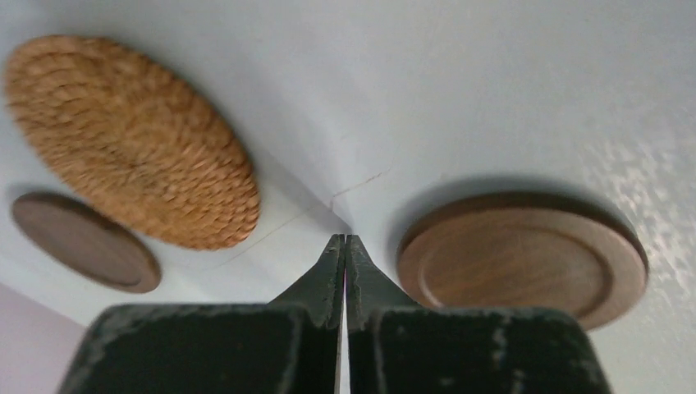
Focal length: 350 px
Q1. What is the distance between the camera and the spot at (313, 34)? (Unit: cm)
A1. 9.7 centimeters

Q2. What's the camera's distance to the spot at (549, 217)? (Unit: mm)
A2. 115 millimeters

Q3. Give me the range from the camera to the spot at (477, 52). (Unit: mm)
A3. 90 millimeters

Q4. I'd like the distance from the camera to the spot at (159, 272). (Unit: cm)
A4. 22.0 centimeters

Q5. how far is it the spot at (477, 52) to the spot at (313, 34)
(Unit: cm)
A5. 4.4 centimeters

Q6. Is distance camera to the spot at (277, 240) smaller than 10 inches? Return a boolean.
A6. true

